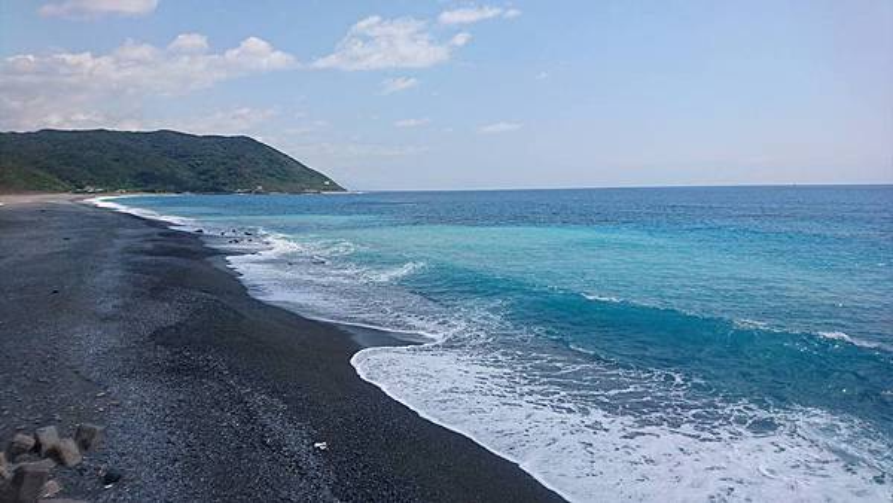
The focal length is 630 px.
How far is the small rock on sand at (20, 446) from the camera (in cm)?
742.2
